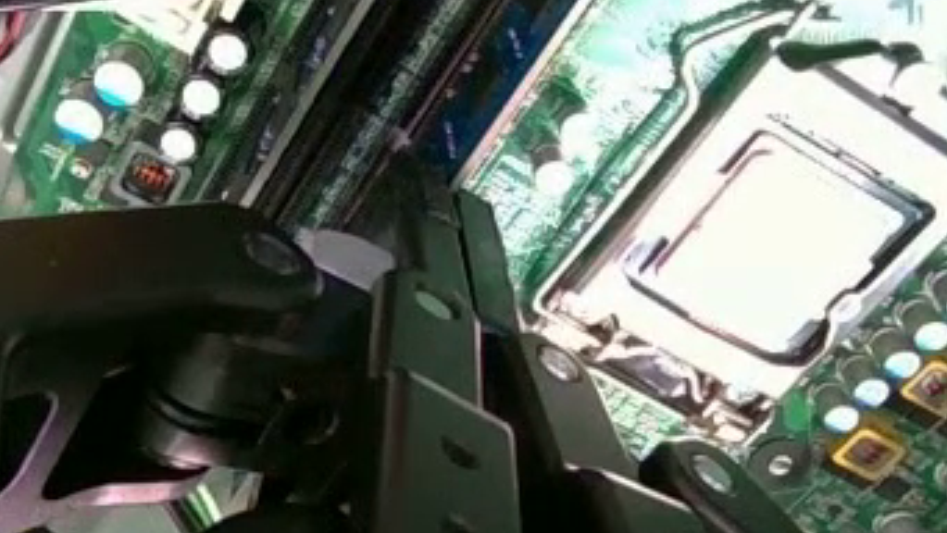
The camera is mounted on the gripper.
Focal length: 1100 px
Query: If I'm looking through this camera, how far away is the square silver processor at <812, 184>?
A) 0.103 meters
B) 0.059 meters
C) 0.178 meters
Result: C)
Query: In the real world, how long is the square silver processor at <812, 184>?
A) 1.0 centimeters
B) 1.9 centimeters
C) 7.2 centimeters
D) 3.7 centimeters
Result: C)
